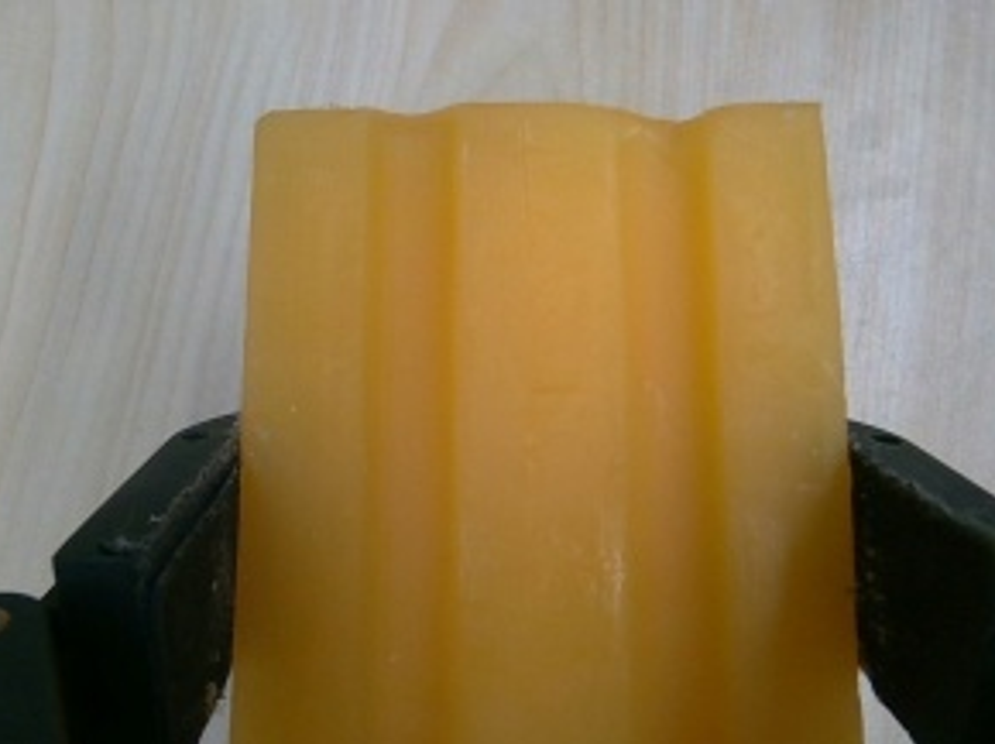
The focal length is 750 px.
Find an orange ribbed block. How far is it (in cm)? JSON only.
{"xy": [547, 642], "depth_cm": 7.4}
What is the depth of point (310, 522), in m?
0.08
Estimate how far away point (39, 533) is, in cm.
17.3
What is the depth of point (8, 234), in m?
0.18
